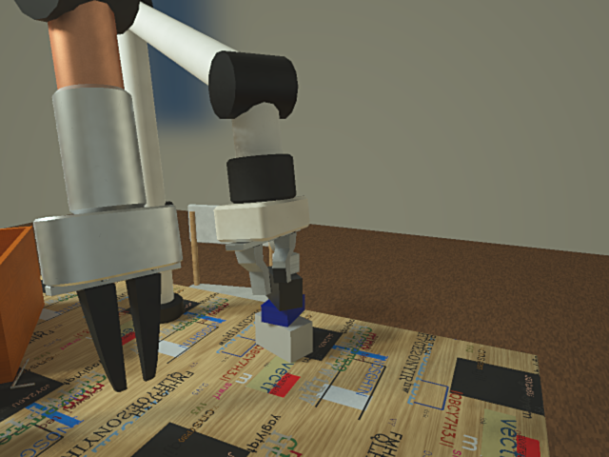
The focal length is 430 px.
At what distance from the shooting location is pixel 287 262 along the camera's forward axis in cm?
47.5

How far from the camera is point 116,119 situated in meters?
0.274

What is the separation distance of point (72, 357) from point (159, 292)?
20.03 inches

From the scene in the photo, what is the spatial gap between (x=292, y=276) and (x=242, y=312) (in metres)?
0.233

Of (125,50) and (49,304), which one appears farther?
(49,304)

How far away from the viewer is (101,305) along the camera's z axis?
0.280 m

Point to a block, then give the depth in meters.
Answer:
(286, 292), 0.672 meters

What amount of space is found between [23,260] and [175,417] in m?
0.437

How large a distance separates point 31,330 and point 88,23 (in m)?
0.699

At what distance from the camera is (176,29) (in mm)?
543

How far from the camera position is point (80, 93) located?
264mm

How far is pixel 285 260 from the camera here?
0.470m

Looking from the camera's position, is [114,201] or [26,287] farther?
[26,287]

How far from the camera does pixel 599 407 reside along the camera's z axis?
6.199 feet

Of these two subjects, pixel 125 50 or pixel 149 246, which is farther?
pixel 125 50

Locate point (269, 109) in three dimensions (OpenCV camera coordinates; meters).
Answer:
(-0.034, -0.116, 0.419)

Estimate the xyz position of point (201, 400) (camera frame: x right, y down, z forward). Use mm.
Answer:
(-143, 238, 596)

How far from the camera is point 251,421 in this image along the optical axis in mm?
554
